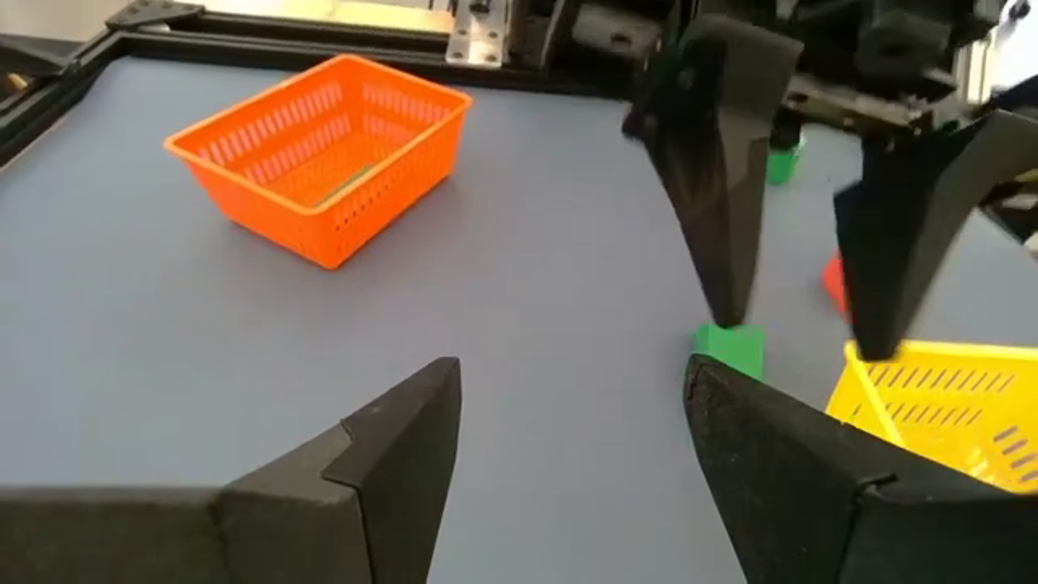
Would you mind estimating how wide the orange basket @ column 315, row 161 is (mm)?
151mm.
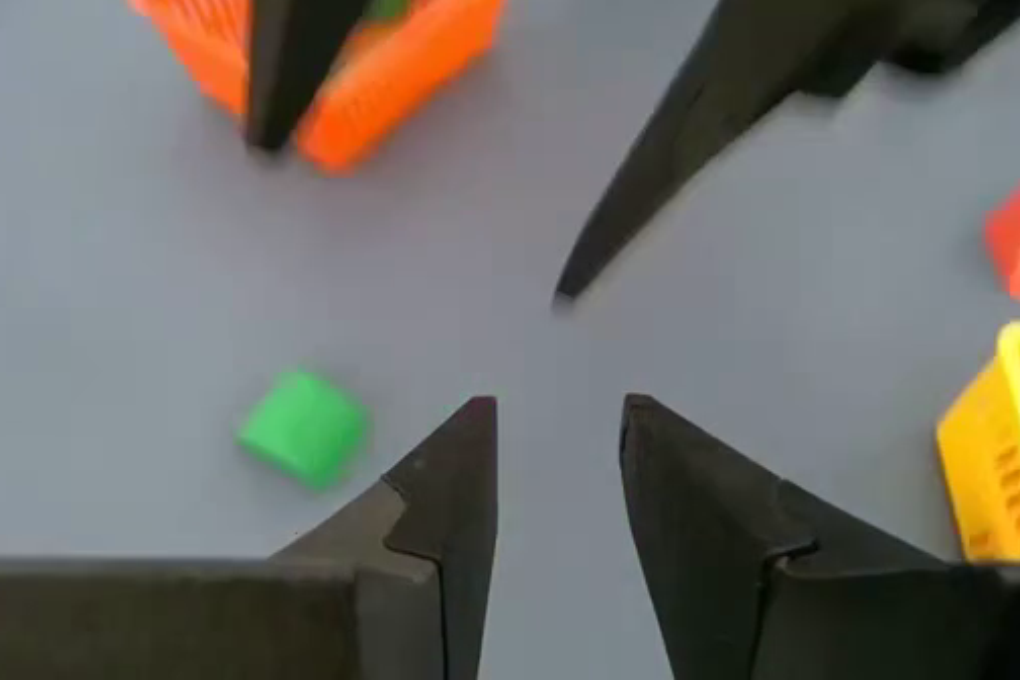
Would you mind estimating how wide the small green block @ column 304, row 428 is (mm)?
37mm.
